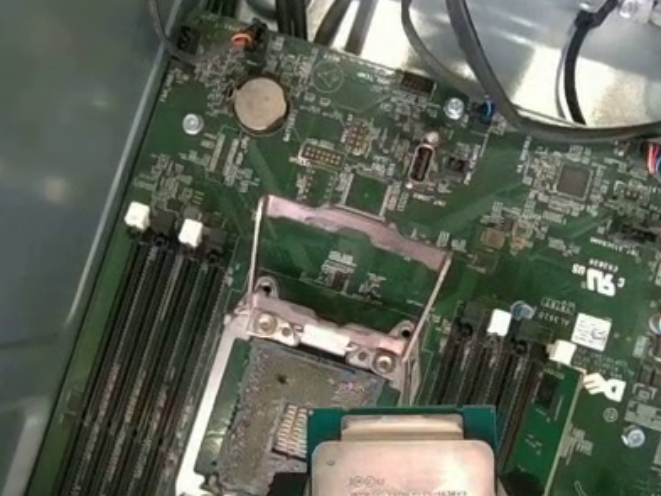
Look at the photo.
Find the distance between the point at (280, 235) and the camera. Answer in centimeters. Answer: around 25.7 centimeters
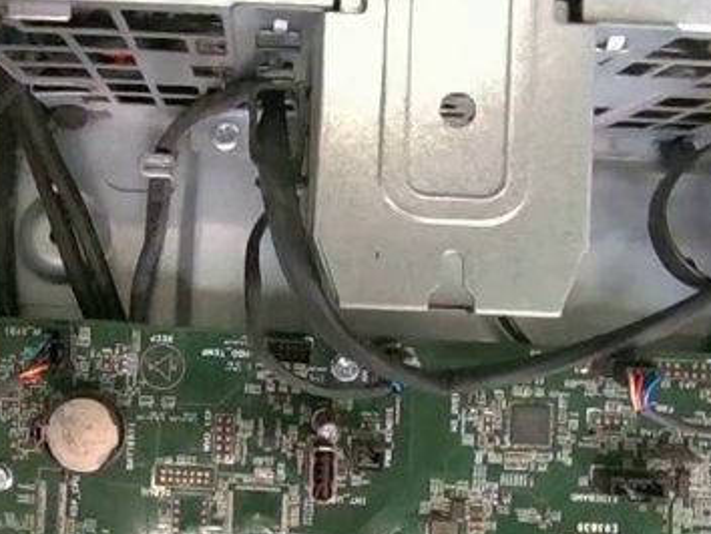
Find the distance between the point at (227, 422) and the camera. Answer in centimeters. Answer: around 21.9 centimeters
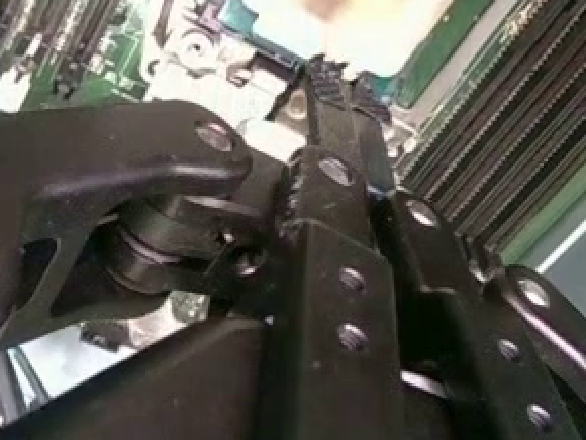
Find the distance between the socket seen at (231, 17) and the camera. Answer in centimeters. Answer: around 18.4 centimeters
